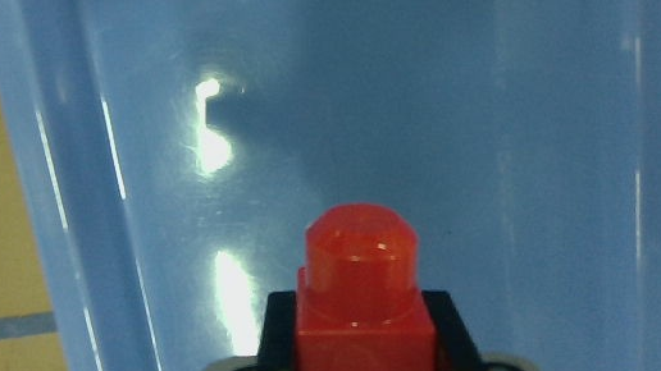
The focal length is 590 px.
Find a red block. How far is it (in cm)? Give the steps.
Position in the image: (367, 343)
Edges: (297, 312), (427, 312)
Apparent size = 427 - 297 = 130 px
True size ≈ 3.1 cm
Depth = focal length · true size / apparent size = 590 · 3.1 / 130 = 14.1 cm
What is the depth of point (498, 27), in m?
0.236
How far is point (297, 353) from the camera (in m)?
0.131
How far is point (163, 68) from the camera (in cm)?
23.1
